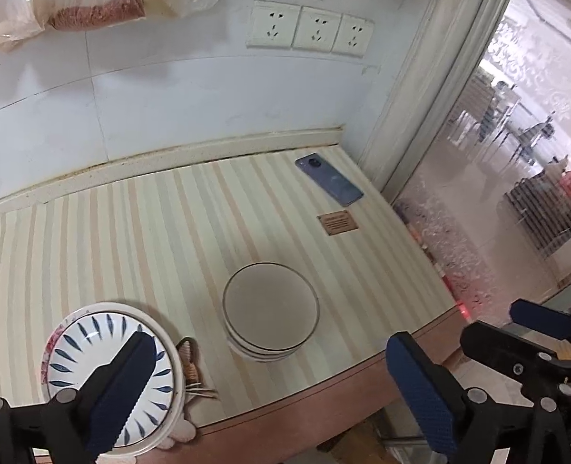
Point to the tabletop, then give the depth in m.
(182, 221), 0.495 meters
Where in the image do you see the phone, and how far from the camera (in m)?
(329, 181), 0.636 meters
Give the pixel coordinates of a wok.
not in this picture
